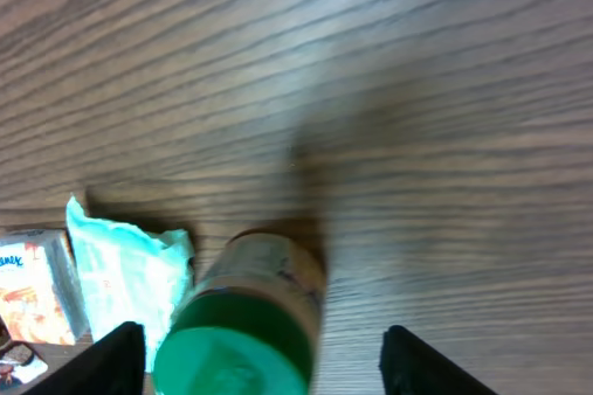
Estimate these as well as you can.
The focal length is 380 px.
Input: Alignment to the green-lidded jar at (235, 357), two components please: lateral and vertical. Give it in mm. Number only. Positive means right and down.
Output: [-12, 42]
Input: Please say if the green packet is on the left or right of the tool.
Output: left
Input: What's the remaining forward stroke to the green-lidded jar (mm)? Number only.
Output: 35
